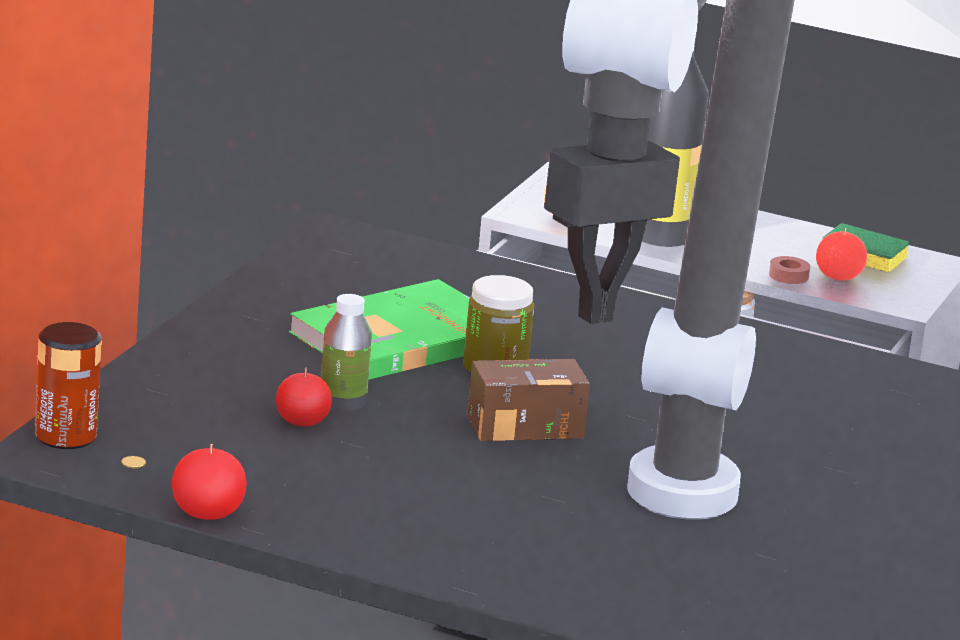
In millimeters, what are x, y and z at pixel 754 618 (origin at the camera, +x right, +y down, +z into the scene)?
(275, 299, 3520)

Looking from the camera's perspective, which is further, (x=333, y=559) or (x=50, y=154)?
(x=50, y=154)

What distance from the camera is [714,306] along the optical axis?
143.52 inches

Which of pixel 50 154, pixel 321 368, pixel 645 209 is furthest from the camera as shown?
pixel 50 154

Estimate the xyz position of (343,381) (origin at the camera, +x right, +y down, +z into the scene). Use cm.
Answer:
(-15.0, 6.8, 386.3)

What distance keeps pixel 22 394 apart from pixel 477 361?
72.4 centimetres

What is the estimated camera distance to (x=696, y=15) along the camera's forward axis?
3.143 m

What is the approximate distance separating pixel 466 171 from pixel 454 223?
28.4 centimetres

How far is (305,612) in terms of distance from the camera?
540.5cm

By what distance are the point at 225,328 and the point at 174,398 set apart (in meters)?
0.202

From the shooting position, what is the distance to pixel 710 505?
3.703 metres

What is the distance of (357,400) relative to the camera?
12.725 feet

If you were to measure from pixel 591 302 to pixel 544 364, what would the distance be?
0.677 meters

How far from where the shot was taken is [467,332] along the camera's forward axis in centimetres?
397.8

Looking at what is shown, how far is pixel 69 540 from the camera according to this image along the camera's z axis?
4.546 metres

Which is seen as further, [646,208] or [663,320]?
[663,320]

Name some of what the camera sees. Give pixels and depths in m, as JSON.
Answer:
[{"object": "jar", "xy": [498, 320], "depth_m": 3.943}, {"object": "box", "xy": [528, 399], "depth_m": 3.828}]

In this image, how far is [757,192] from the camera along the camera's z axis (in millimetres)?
3635
